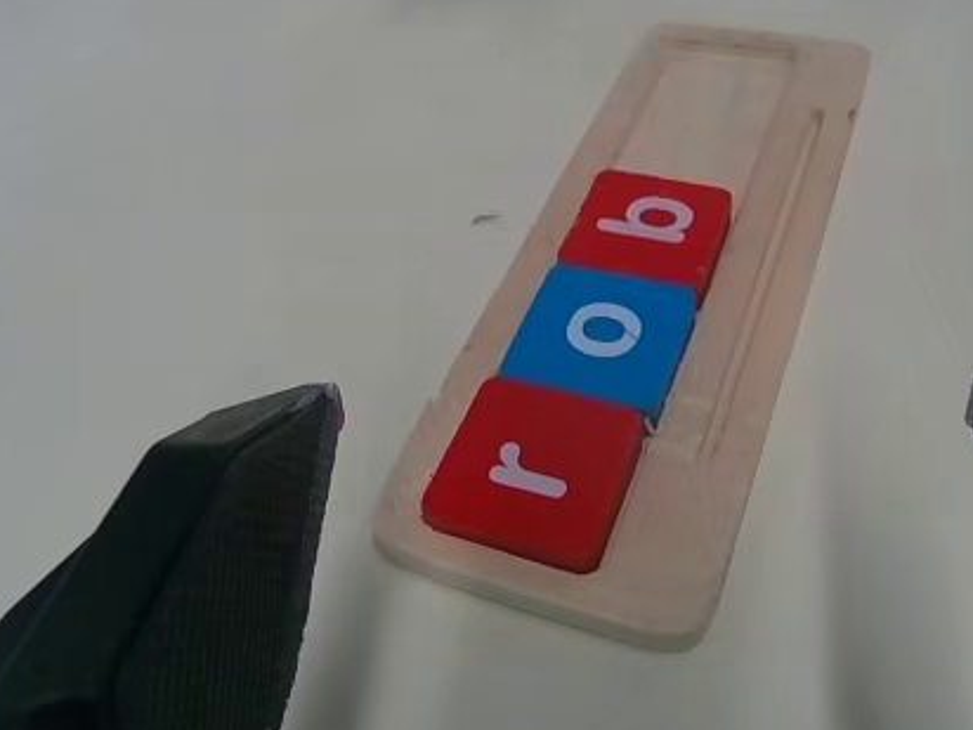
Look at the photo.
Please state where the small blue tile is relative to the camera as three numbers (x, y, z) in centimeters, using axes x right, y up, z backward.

(0.3, -0.1, -17.3)

